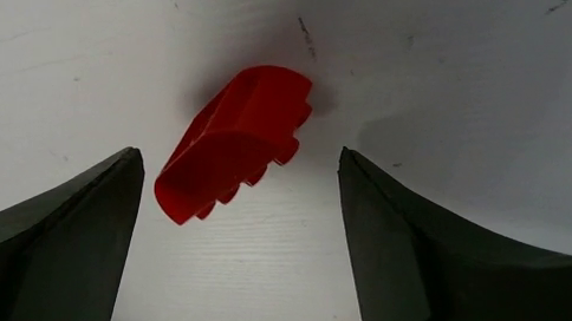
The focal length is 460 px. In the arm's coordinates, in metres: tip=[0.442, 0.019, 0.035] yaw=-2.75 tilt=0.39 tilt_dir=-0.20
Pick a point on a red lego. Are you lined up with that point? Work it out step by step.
Red lego: pixel (242, 131)
Spot straight below the gripper: (240, 159)
Error right in the image ≈ 0.005 m
Error up in the image ≈ 0.022 m
Image right, in the arm's axes = (cos(yaw), sin(yaw)) = (cos(-2.75), sin(-2.75)) = (-0.924, -0.382)
Image up, in the arm's axes = (-sin(yaw), cos(yaw)) = (0.382, -0.924)
Move = error right · image right + error up · image up = 0.005 · (-0.924, -0.382) + 0.022 · (0.382, -0.924) = (0.004, -0.022) m
Target = tip + move = (0.442, 0.019) + (0.004, -0.022) = (0.446, -0.003) m
Length of the move = √(0.004² + (-0.022)²) = 0.022 m
Lined up (within 0.02 m)? 0.022 ≥ 0.02, so no
